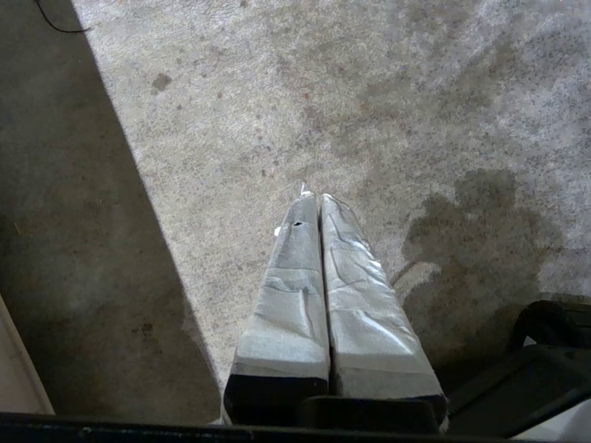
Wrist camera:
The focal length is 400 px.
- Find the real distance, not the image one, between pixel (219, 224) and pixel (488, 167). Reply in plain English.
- The real-world distance between pixel (219, 224) and pixel (488, 167) is approximately 34.9 cm.
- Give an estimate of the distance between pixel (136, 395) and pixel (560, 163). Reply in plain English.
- The Euclidean distance from pixel (136, 395) to pixel (560, 163) measures 64.5 cm.
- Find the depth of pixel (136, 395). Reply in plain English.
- The camera's distance to pixel (136, 395) comes out to 55.1 cm.
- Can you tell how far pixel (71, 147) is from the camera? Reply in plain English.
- The z-distance from the camera to pixel (71, 147) is 49.9 cm.
